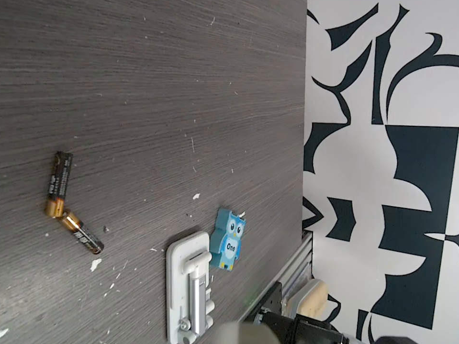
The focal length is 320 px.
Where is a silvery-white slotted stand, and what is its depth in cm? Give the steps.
Pixel: (189, 305)
Edges: (166, 289), (209, 288)
Size in pixels = √((209 - 166)² + (289 - 288)²) = 43 px
Physical size ≈ 5.0 cm
Depth = focal length · physical size / size in pixels = 320 · 5.0 / 43 = 37.2 cm
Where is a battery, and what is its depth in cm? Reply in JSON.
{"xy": [61, 159], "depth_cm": 22.5}
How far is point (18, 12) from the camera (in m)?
0.199
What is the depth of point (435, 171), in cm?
65.2
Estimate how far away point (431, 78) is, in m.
0.621
